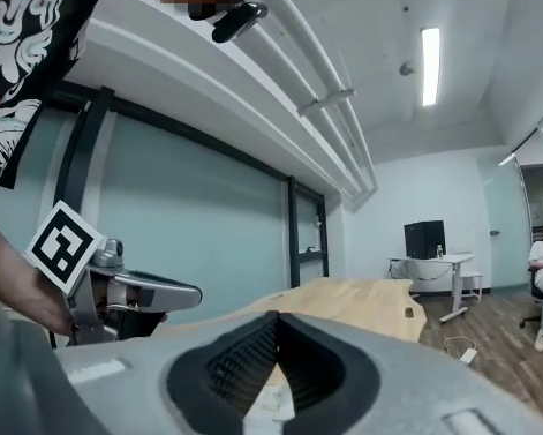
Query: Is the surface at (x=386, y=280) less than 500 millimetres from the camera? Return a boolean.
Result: False
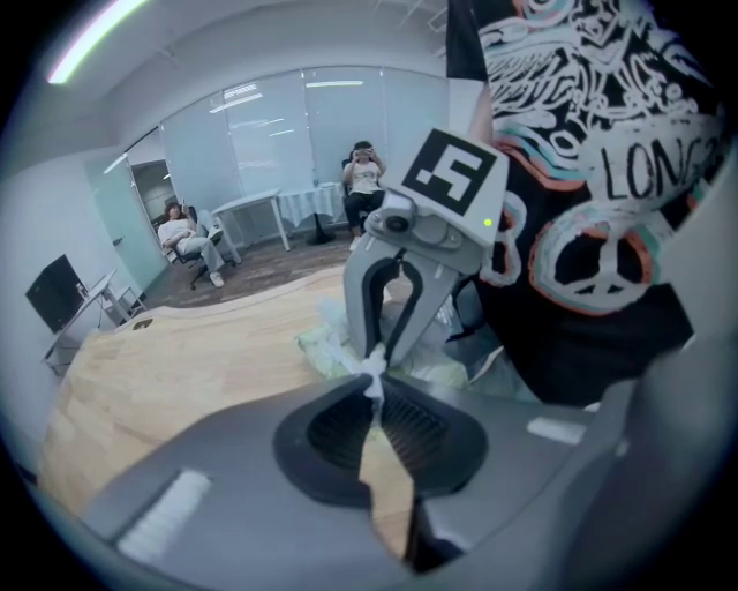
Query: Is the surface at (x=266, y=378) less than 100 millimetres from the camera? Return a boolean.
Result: False
